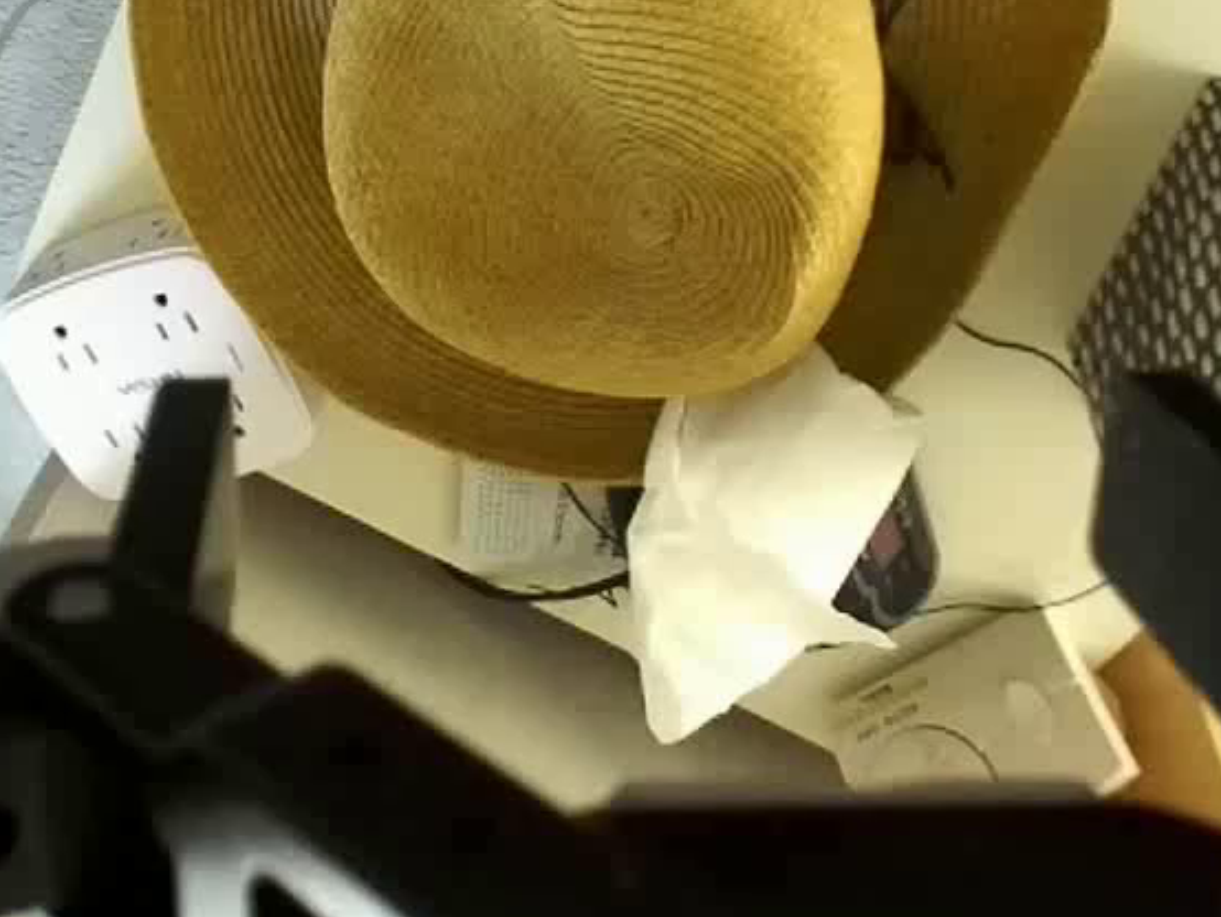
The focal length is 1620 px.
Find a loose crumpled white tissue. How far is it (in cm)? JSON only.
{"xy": [772, 527], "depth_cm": 52.5}
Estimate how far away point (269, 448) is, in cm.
61.6
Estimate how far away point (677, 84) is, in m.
0.449
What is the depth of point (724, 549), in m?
0.536
